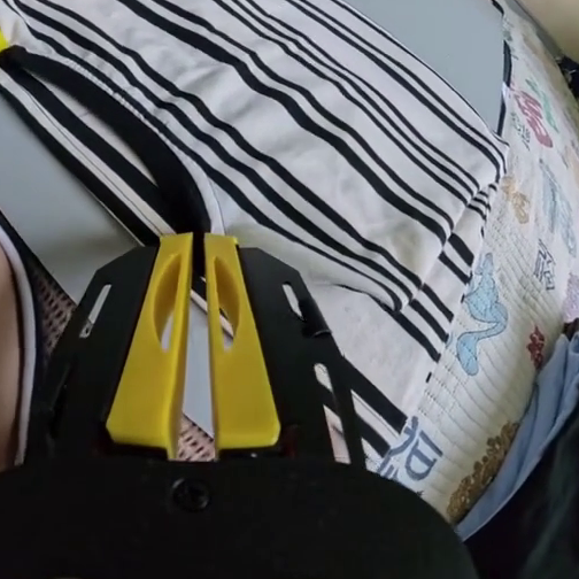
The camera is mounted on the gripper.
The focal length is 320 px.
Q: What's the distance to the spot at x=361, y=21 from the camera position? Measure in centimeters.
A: Estimated at 38.3 cm.
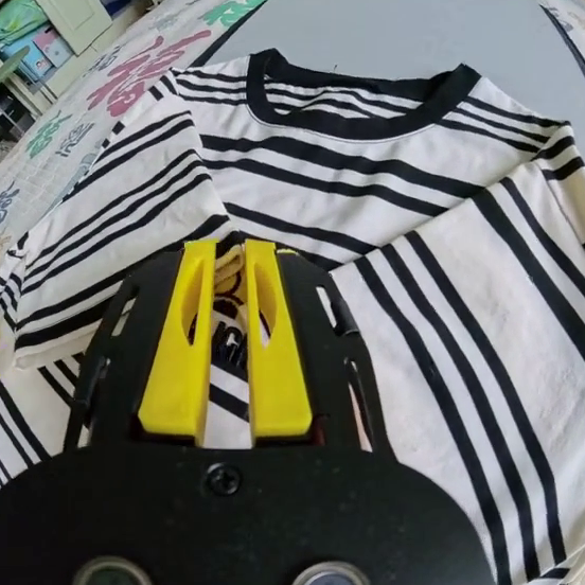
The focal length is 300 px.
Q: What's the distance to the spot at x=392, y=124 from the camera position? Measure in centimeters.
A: Estimated at 25.3 cm.
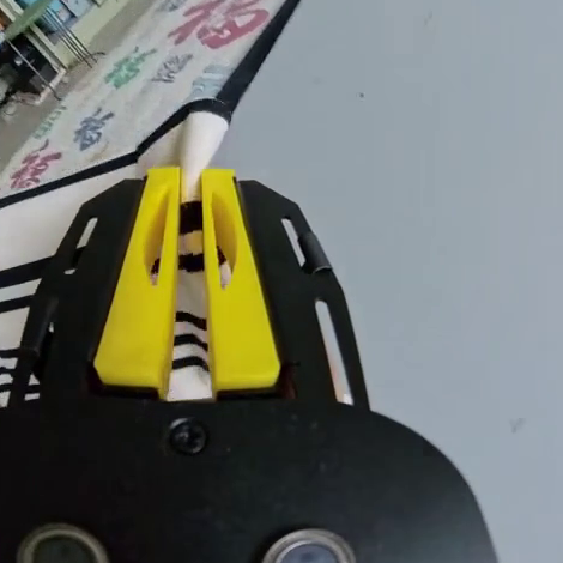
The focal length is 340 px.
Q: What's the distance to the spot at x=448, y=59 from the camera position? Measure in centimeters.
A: Estimated at 35.6 cm.
